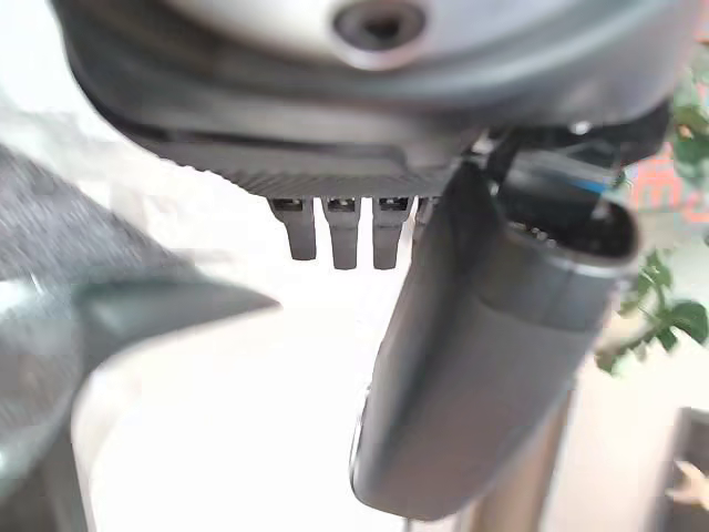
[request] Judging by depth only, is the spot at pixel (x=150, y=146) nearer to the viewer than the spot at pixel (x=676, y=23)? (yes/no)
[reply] No
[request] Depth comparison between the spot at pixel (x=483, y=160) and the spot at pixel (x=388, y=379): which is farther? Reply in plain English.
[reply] The farther one is the spot at pixel (x=388, y=379).
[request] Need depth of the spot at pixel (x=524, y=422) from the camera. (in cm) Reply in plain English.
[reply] Around 7.0 cm.
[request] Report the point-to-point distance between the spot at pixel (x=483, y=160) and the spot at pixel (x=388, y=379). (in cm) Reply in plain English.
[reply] roughly 5.5 cm
